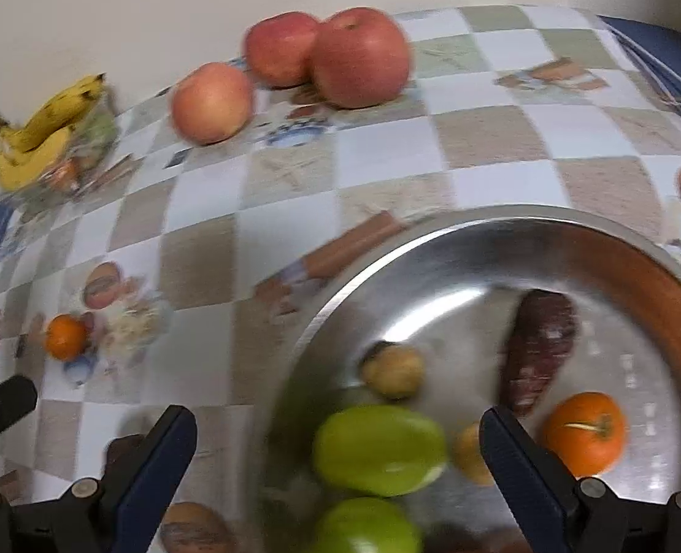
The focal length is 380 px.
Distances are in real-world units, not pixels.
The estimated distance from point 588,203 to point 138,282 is 303 millimetres.
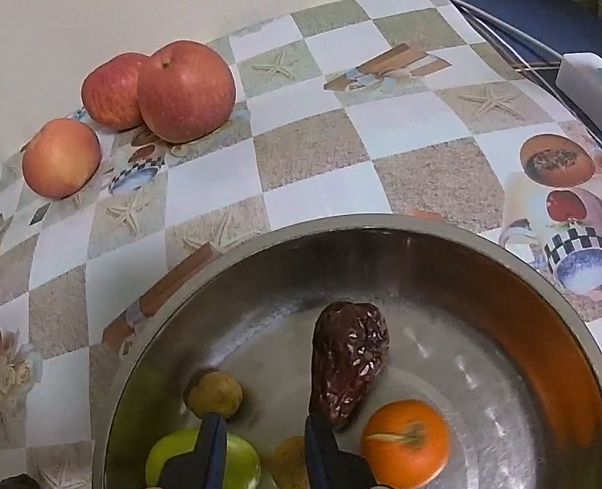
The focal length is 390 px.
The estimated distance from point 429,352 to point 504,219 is 86 millimetres.
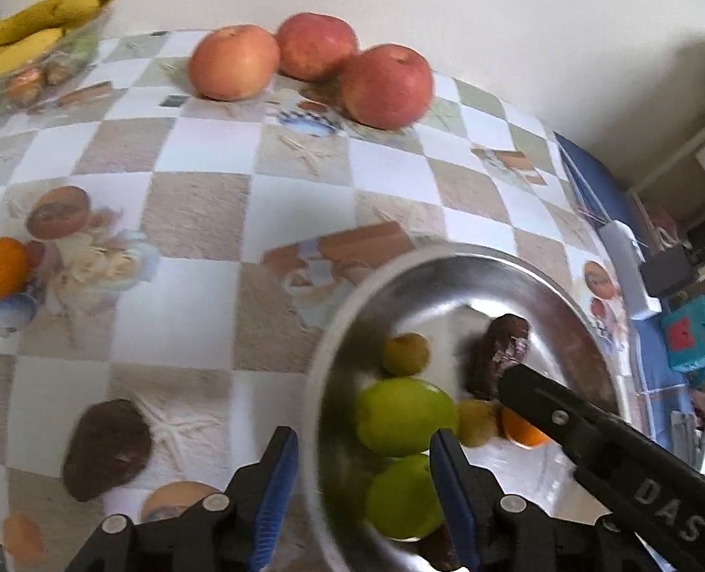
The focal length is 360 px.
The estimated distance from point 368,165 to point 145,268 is 170 millimetres.
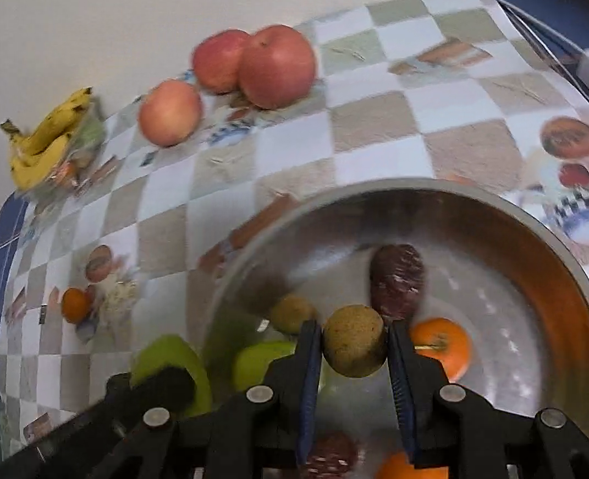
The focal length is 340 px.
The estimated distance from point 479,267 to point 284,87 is 220 millimetres.
